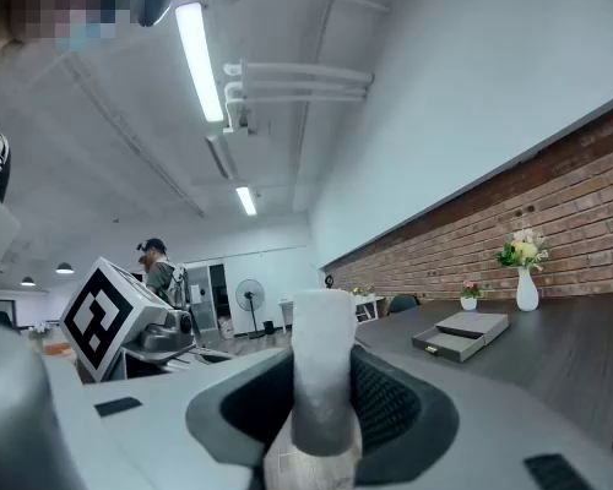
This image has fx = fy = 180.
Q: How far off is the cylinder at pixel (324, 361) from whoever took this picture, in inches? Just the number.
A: 3.4
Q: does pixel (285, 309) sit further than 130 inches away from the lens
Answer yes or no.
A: Yes.
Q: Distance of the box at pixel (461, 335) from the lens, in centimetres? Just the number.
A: 49.7
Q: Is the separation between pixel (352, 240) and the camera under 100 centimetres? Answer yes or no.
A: No.
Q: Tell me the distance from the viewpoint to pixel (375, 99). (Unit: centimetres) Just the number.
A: 138.1
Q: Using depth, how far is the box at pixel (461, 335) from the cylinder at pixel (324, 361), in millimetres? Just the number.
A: 739
